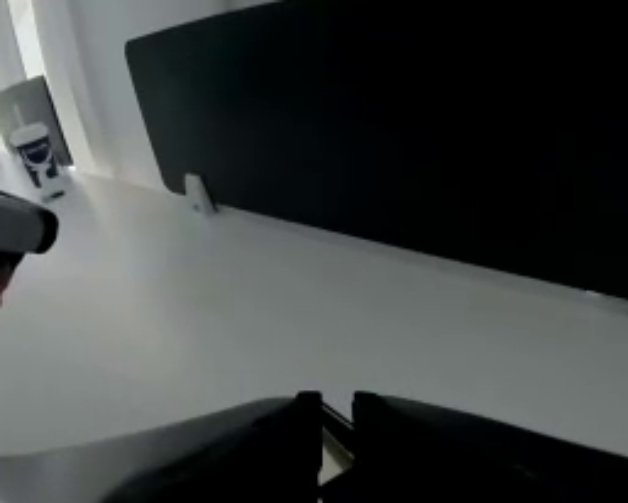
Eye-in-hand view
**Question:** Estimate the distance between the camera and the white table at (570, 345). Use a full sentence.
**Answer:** Along the camera's viewing axis, the white table at (570, 345) is 259mm out.

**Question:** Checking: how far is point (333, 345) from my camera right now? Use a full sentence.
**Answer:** Point (333, 345) lies at roughly 310mm from the camera.

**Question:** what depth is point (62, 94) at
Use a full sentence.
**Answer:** The distance between the camera and point (62, 94) comes out to 867mm.

